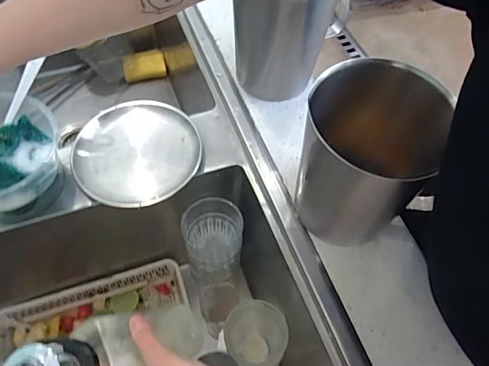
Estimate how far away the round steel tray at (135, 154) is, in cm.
53.6
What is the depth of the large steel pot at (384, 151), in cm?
43.1
